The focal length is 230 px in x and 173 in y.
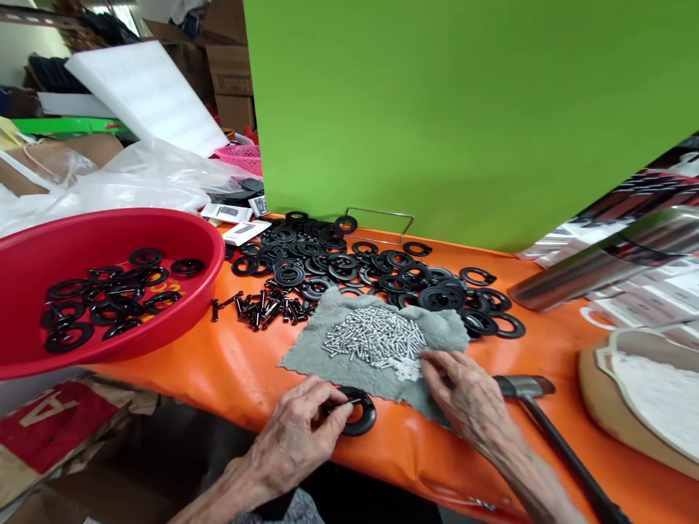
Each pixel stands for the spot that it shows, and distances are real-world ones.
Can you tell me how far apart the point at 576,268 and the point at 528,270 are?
0.17 meters

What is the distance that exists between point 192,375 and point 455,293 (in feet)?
1.42

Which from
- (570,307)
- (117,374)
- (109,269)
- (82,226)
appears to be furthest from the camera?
(570,307)

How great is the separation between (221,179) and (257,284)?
45.9 centimetres

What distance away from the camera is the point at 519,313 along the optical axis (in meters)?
0.49

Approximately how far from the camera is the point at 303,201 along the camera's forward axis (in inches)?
22.10

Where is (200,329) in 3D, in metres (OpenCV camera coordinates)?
(-0.232, 0.140, 0.311)

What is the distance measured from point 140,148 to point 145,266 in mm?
357

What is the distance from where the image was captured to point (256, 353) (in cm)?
30.6

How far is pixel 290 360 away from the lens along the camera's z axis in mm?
310

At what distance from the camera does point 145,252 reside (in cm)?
37.8

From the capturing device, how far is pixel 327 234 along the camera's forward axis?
0.56 m

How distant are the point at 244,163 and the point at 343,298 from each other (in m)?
0.64

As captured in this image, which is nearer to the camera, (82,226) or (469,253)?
(82,226)

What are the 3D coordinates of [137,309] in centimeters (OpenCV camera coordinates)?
(-34.4, 10.3, 29.9)

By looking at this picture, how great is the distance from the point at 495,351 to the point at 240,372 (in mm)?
376

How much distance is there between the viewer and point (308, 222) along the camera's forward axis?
53.8cm

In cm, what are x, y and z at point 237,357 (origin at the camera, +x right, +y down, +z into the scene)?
(-15.8, 18.1, 29.4)

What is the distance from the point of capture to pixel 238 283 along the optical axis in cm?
39.4

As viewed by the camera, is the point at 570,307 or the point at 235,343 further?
the point at 570,307

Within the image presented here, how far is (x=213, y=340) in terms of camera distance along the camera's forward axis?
303mm

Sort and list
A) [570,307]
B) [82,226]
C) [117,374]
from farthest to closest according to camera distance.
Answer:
1. [570,307]
2. [82,226]
3. [117,374]

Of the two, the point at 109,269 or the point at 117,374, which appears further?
the point at 109,269
